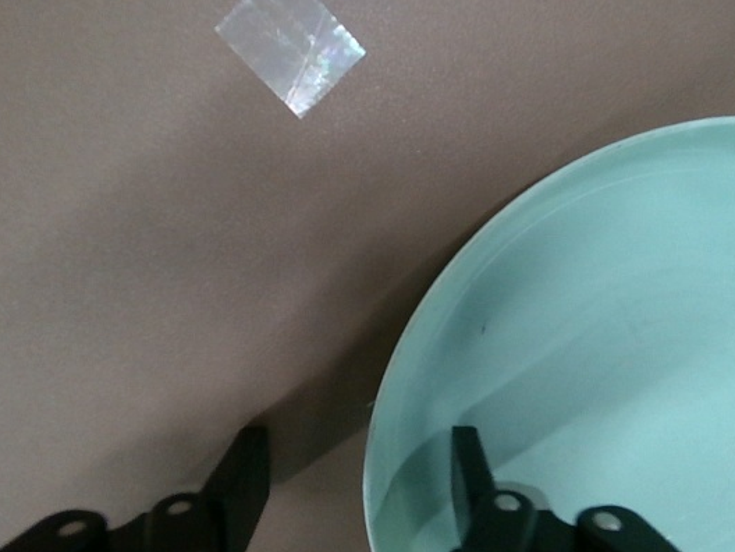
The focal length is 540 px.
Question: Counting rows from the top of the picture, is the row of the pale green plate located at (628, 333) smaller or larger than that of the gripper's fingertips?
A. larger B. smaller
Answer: B.

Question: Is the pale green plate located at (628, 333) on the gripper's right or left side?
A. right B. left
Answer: A.

